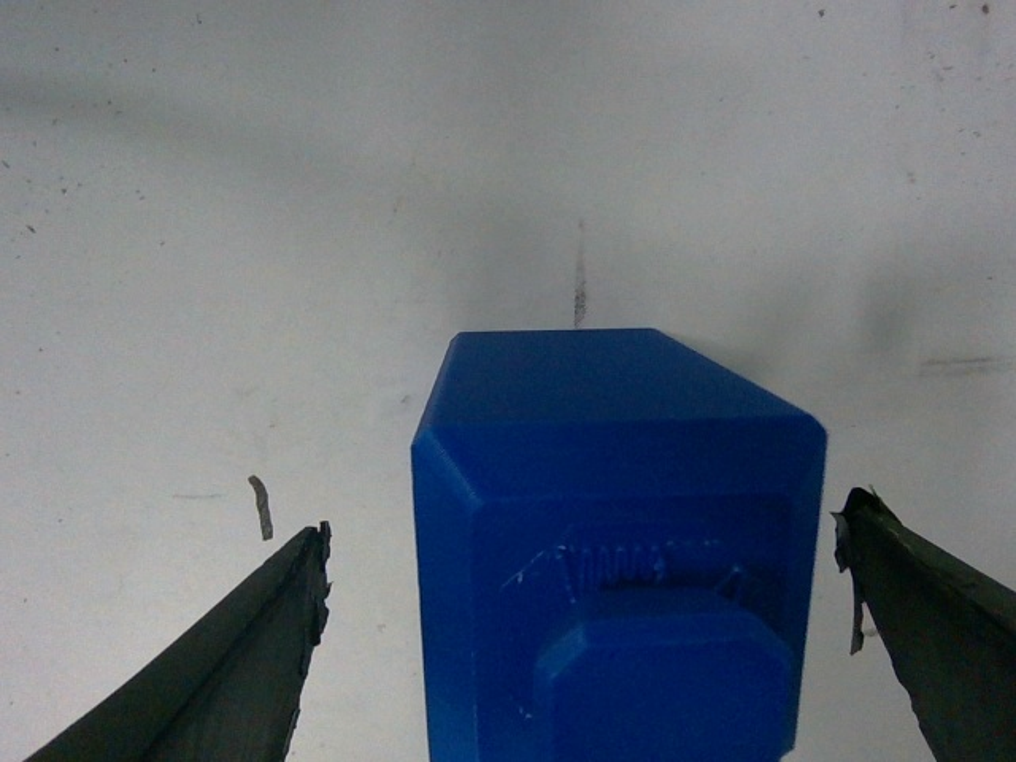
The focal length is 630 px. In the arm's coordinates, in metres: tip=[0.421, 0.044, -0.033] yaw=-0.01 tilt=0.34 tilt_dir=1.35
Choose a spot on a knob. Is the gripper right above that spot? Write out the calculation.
Knob: pixel (667, 667)
Going straight down, the gripper lands at: (558, 530)
Error right in the picture ≈ 0.004 m
Error up in the picture ≈ 0.005 m (as if seen from straight overhead; perspective puts the point's pixel below the landing spot)
Picture right, in the arm's axes = (cos(yaw), sin(yaw)) = (cos(-0.01), sin(-0.01)) = (1.000, -0.010)
Picture up, in the arm's axes = (-sin(yaw), cos(yaw)) = (0.010, 1.000)
Move = error right * picture right + error up * picture up = 0.004 * (1.000, -0.010) + 0.005 * (0.010, 1.000) = (0.004, 0.005) m
New position = tip + move = (0.421, 0.044) + (0.004, 0.005) = (0.425, 0.049) m
Length of the move = sqrt(0.004^2 + 0.005^2) = 0.006 m
Lined up (within 0.02 m)? 0.006 < 0.02, so yes
